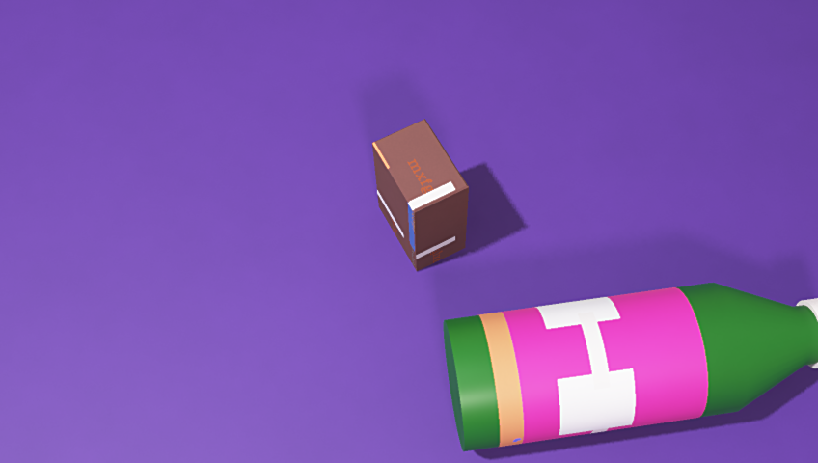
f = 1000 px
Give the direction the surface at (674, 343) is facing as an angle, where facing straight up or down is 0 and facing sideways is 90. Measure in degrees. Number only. 11
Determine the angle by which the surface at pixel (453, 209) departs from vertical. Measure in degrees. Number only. 0
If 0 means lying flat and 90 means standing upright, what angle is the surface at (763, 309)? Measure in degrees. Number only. 31
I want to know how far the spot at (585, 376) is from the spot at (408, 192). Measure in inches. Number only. 4
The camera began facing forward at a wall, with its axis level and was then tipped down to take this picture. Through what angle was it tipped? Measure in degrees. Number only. 63
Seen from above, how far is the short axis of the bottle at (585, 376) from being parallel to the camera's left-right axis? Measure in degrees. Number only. 85
